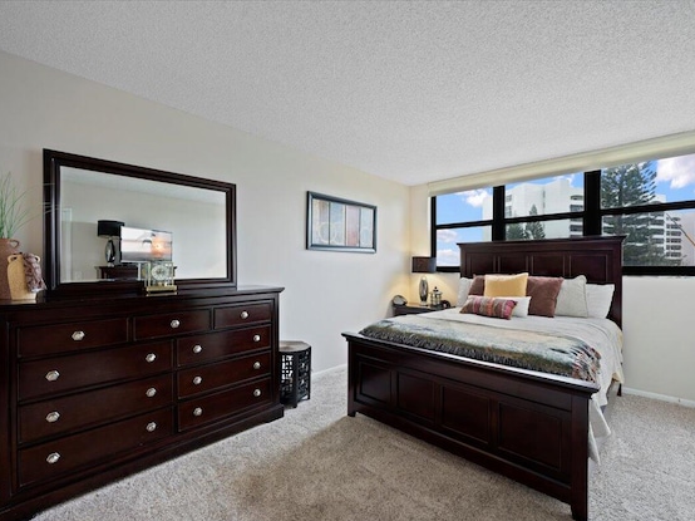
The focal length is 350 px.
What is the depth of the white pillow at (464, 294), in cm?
421.1
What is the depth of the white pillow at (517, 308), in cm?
331.1
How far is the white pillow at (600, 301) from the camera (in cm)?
335.4
